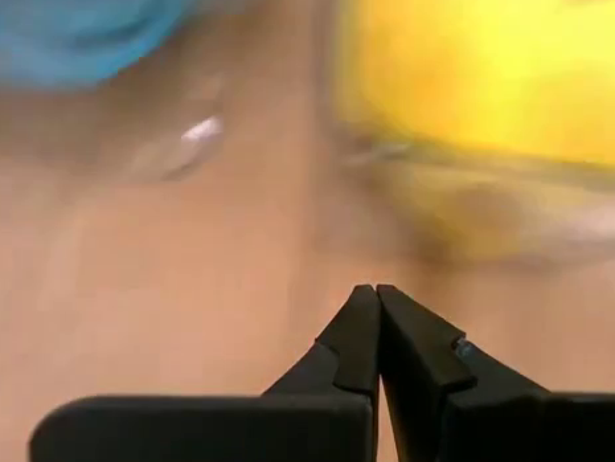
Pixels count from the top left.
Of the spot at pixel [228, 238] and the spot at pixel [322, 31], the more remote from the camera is the spot at pixel [322, 31].
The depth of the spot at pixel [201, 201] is 0.206 m.
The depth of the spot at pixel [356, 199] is 0.221 m.
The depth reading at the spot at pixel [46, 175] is 0.199 m.
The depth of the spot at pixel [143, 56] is 0.232 m.
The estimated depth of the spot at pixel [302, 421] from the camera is 0.034 m.
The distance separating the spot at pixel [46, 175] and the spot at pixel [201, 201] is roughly 0.069 m.
